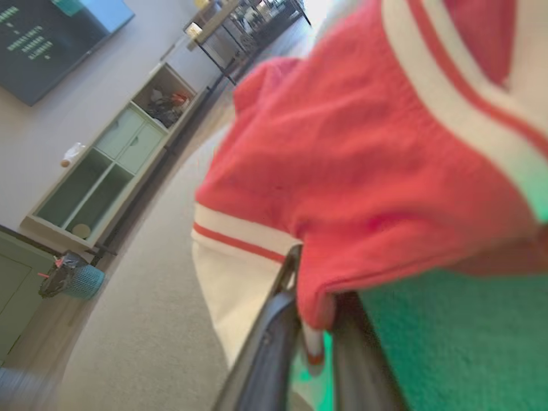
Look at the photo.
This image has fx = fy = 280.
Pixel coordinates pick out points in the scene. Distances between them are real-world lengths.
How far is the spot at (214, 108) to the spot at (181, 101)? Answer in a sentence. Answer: The vector from the spot at (214, 108) to the spot at (181, 101) has a length of 27 cm.
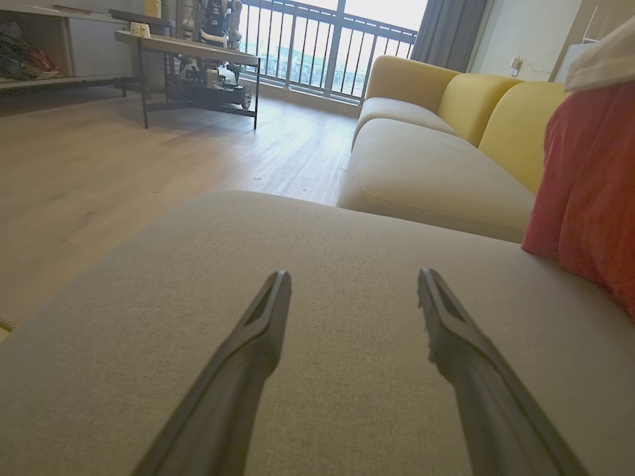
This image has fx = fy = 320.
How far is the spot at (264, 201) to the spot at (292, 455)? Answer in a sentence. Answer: The vector from the spot at (264, 201) to the spot at (292, 455) has a length of 37 cm.
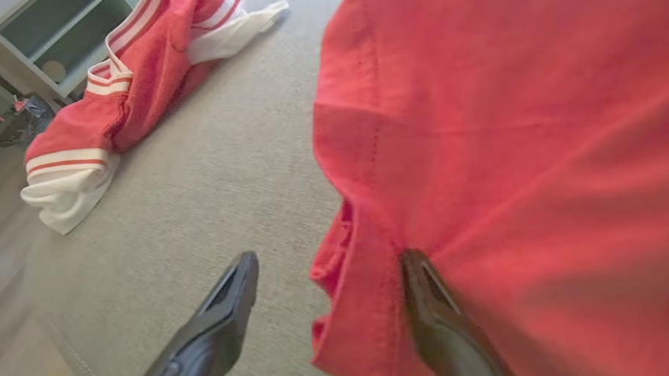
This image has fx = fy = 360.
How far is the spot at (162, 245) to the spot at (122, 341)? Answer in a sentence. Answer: The vector from the spot at (162, 245) to the spot at (122, 341) has a length of 6 cm.
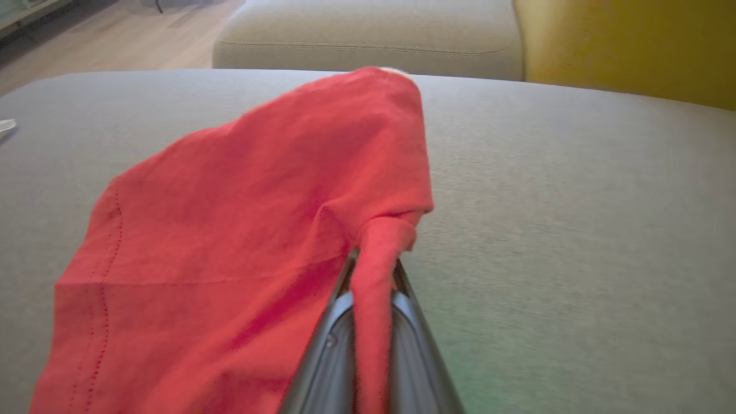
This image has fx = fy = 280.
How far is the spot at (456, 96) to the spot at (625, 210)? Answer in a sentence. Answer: The vector from the spot at (456, 96) to the spot at (625, 210) has a length of 20 cm.
